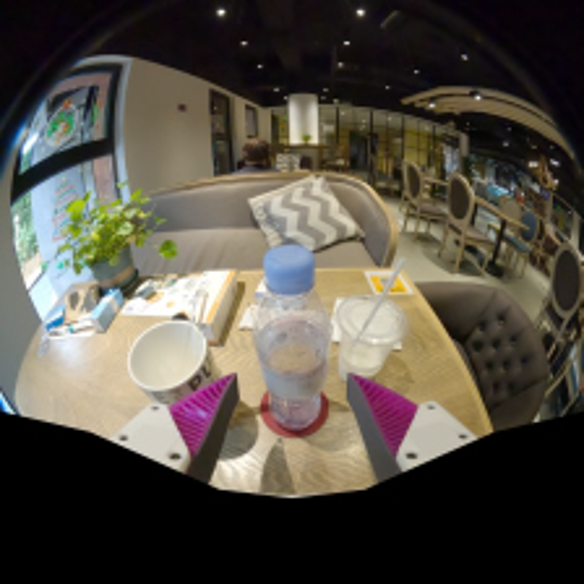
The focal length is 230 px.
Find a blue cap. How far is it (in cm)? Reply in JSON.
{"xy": [288, 269], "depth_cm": 13.4}
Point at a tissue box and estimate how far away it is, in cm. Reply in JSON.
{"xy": [110, 306], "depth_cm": 40.3}
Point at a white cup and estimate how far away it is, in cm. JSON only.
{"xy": [168, 361], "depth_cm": 22.2}
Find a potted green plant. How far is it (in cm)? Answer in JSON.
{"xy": [108, 259], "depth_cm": 41.2}
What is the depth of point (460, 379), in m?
0.28
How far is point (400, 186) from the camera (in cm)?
496.2
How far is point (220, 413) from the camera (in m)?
0.10
